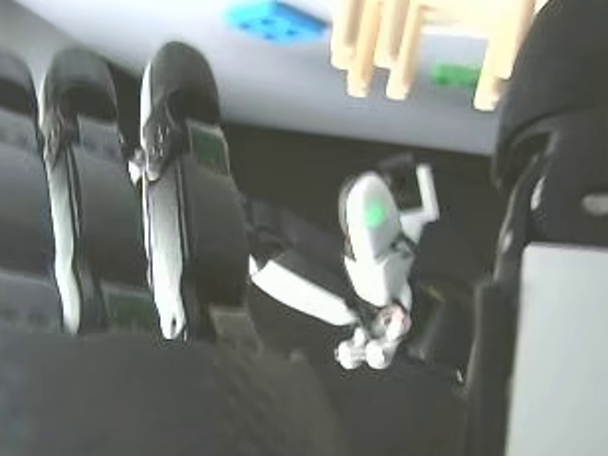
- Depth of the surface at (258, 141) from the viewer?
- 817mm.
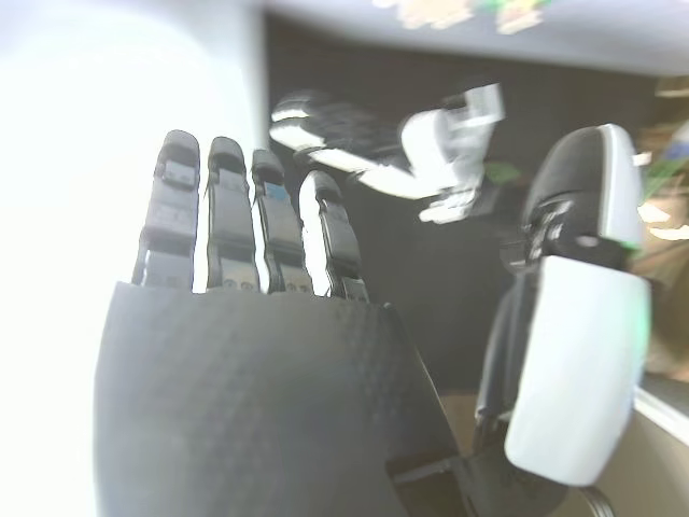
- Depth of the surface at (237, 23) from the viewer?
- 444mm.
